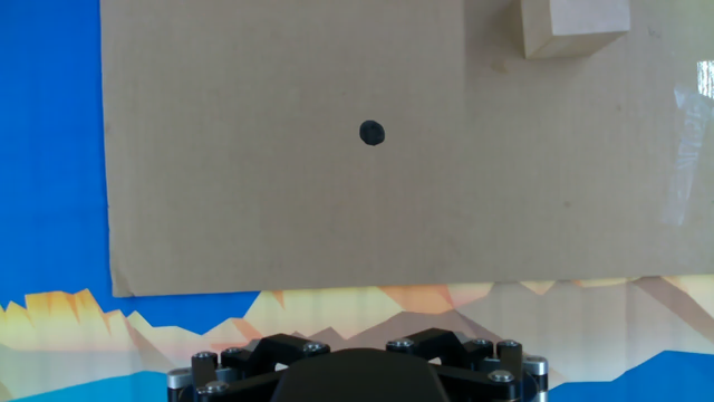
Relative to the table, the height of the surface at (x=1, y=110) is 0.0 centimetres.
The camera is 43.5 centimetres above the table.
